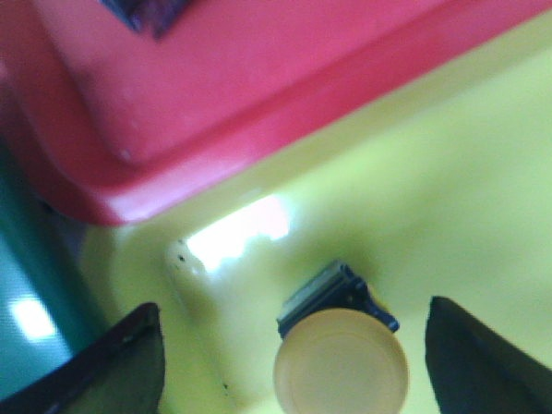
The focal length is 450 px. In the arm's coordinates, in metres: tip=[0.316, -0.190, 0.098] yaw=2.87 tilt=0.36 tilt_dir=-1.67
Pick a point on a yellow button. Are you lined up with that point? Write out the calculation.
Yellow button: at (341, 374)
Where the gripper would land: (306, 322)
Offset right in the image ~ 0.009 m
Offset up in the image ~ -0.014 m
Image right, in the arm's axes = (cos(yaw), sin(yaw)) = (cos(2.87), sin(2.87)) = (-0.963, 0.268)
Image up, in the arm's axes = (-sin(yaw), cos(yaw)) = (-0.268, -0.963)
Move = offset right * image right + offset up * image up = 0.009 * (-0.963, 0.268) + (-0.014) * (-0.268, -0.963) = (-0.005, 0.016) m
Target = tip + move = (0.316, -0.190) + (-0.005, 0.016) = (0.311, -0.174) m
Length of the move = sqrt((-0.005)**2 + 0.016**2) = 0.017 m
Lined up (within 0.02 m)? 0.017 < 0.02, so yes
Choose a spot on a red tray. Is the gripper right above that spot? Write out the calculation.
Red tray: at (186, 83)
Where the gripper would land: (306, 322)
Offset right in the image ~ -0.055 m
Offset up in the image ~ 0.089 m
Image right, in the arm's axes = (cos(yaw), sin(yaw)) = (cos(2.87), sin(2.87)) = (-0.963, 0.268)
Image up, in the arm's axes = (-sin(yaw), cos(yaw)) = (-0.268, -0.963)
Move = offset right * image right + offset up * image up = -0.055 * (-0.963, 0.268) + 0.089 * (-0.268, -0.963) = (0.029, -0.100) m
Target = tip + move = (0.316, -0.190) + (0.029, -0.100) = (0.345, -0.290) m
Length of the move = sqrt(0.029**2 + (-0.100)**2) = 0.104 m
Lined up (within 0.02 m)? 0.104 >= 0.02, so no
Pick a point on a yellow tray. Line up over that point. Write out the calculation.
Yellow tray: at (480, 185)
Where the gripper would land: (306, 322)
Offset right in the image ~ 0.071 m
Offset up in the image ~ 0.042 m
Image right, in the arm's axes = (cos(yaw), sin(yaw)) = (cos(2.87), sin(2.87)) = (-0.963, 0.268)
Image up, in the arm's axes = (-sin(yaw), cos(yaw)) = (-0.268, -0.963)
Move = offset right * image right + offset up * image up = 0.071 * (-0.963, 0.268) + 0.042 * (-0.268, -0.963) = (-0.080, -0.021) m
Target = tip + move = (0.316, -0.190) + (-0.080, -0.021) = (0.236, -0.211) m
Length of the move = sqrt((-0.080)**2 + (-0.021)**2) = 0.083 m
Lined up already (within 0.02 m)? 0.083 >= 0.02, so no
